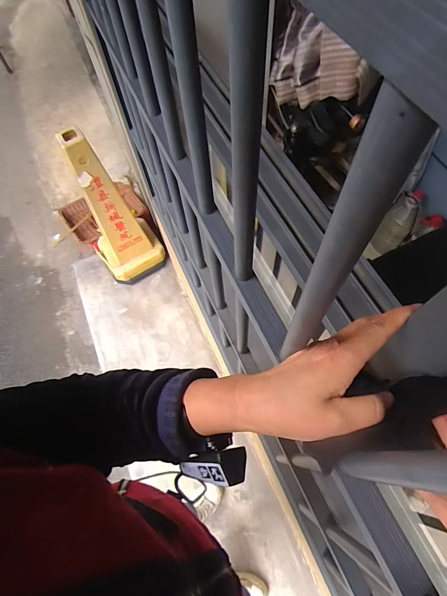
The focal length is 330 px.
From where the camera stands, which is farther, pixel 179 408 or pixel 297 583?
pixel 297 583

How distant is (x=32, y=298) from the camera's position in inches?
77.32

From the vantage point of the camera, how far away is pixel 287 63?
3.003 ft

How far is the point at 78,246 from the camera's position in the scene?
204.7 centimetres

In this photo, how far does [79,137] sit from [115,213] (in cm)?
34.0

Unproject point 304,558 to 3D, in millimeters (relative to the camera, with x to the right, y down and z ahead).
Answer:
(285, 913, 1144)

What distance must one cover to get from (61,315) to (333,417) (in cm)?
190.8

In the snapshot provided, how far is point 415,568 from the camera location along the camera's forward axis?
246 mm

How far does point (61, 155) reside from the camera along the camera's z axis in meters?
2.491

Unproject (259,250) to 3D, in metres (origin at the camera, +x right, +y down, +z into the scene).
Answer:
(0.110, -0.144, 1.001)

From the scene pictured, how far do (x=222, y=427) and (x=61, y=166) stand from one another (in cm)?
270.9

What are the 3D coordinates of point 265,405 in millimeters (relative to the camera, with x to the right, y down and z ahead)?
(32, 83, 252)

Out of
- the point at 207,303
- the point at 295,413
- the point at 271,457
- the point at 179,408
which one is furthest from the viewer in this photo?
the point at 207,303

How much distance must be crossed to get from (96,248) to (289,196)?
62.19 inches

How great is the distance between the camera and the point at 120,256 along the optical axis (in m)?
1.652

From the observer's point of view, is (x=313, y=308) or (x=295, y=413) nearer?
(x=313, y=308)

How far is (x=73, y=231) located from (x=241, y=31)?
193.3 centimetres

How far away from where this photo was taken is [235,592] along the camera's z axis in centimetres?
43.7

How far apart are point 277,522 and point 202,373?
1193 mm

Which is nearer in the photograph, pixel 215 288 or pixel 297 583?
pixel 215 288

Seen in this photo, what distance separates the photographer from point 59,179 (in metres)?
2.408

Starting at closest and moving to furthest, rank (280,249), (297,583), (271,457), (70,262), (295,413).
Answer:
(295,413)
(280,249)
(271,457)
(297,583)
(70,262)

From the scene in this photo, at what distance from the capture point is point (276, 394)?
0.251 m
